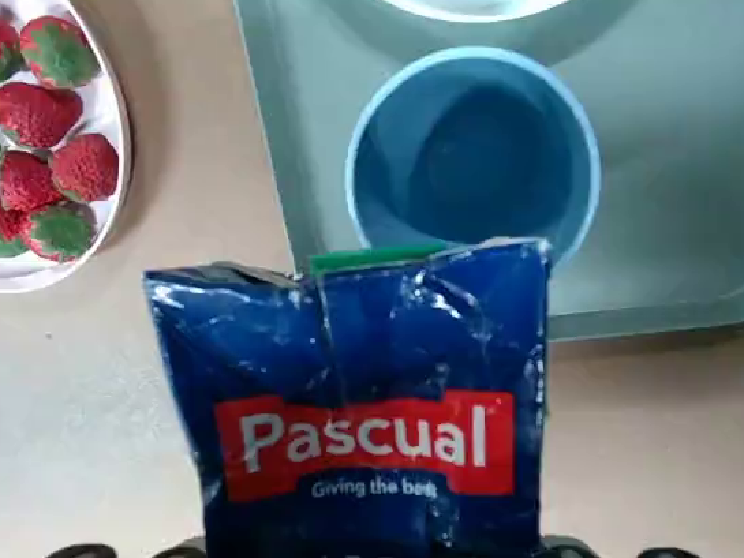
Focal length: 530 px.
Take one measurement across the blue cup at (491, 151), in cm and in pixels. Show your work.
Physical size ≈ 7.5 cm
Edges: (351, 142), (599, 158)
Apparent size = √((599 − 351)² + (158 − 142)²) = 249 px
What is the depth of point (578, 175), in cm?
18.0
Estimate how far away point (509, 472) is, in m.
0.085
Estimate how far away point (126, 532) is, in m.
0.377
